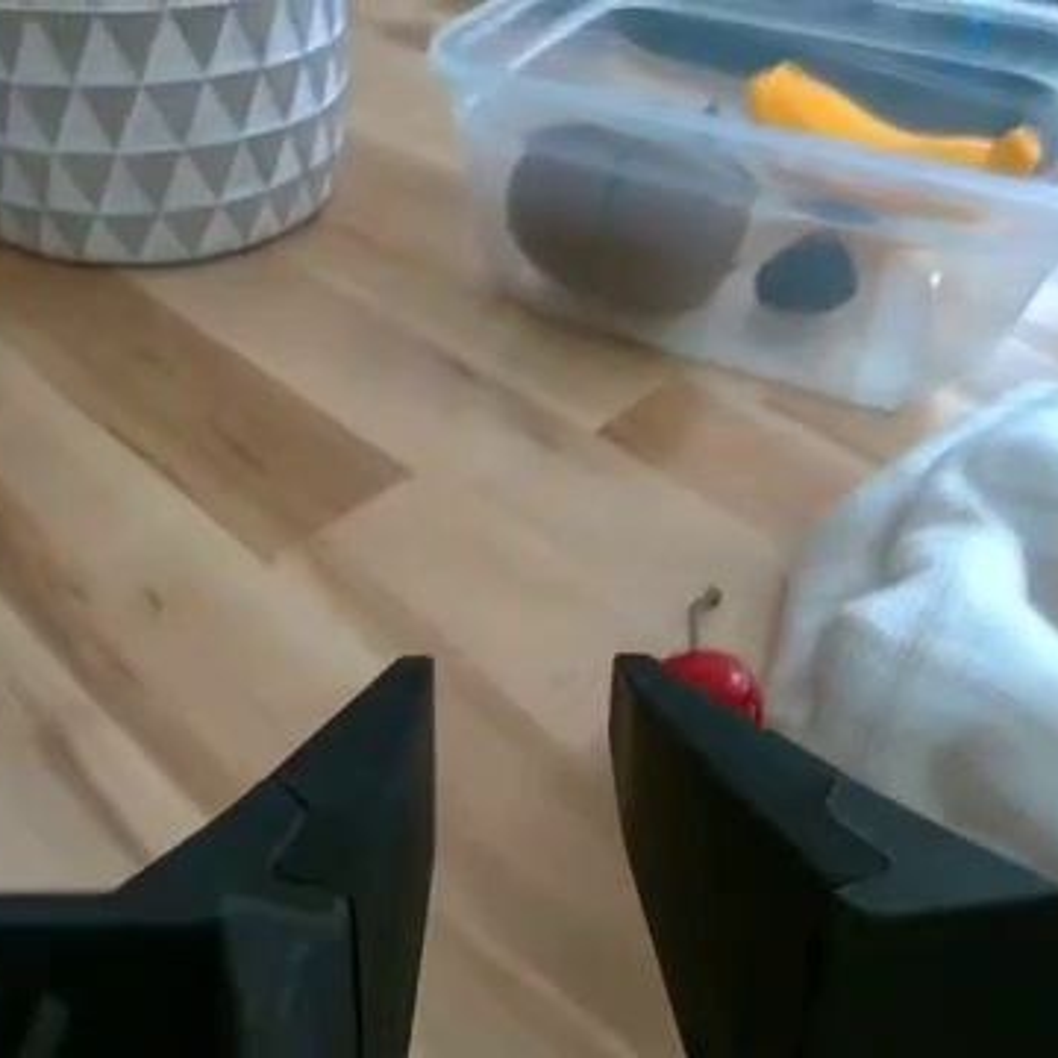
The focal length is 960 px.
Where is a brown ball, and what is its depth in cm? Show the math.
Pixel: (630, 216)
Edges: (505, 190), (735, 254)
Apparent size = √((735 − 505)² + (254 − 190)²) = 239 px
Real size ≈ 6.2 cm
Distance from the camera = focal length × real size / apparent size = 960 × 6.2 / 239 = 24.9 cm
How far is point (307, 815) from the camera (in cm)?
6.8
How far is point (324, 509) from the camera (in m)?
0.21
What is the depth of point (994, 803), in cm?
13.7
